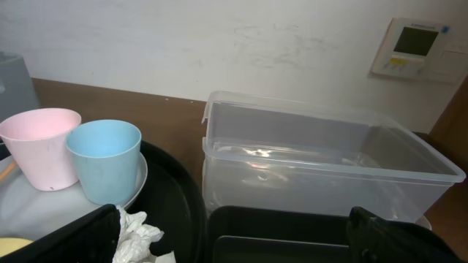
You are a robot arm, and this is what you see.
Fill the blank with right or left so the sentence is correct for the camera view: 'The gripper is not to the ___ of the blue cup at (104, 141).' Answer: left
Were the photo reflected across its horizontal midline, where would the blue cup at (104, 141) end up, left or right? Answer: left
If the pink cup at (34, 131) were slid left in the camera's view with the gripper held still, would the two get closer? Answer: no
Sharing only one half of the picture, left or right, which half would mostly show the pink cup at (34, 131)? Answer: left
